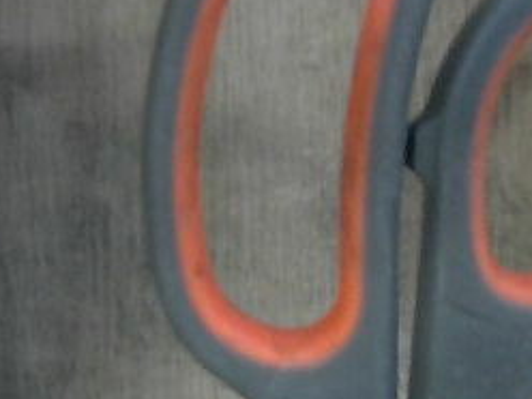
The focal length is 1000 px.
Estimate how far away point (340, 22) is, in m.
0.200
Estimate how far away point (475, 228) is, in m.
0.134
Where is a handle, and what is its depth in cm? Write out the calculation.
Position in the image: (305, 374)
Edge pixels: (147, 209), (395, 229)
Apparent span = √((395 − 147)² + (229 − 209)²) = 249 px
Real span ≈ 3.5 cm
Distance from the camera = focal length × real span / apparent span = 1000 × 3.5 / 249 = 14.1 cm
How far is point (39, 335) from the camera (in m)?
0.212
